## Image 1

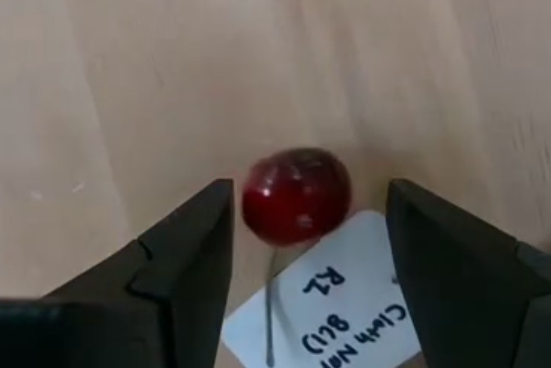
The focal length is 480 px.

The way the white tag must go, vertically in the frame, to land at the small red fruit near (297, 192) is up.
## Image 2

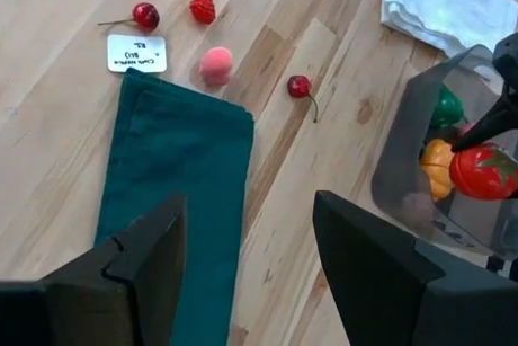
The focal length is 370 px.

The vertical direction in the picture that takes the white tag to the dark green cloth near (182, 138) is down.
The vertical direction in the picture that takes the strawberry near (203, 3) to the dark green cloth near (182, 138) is down.
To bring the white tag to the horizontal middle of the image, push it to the right.
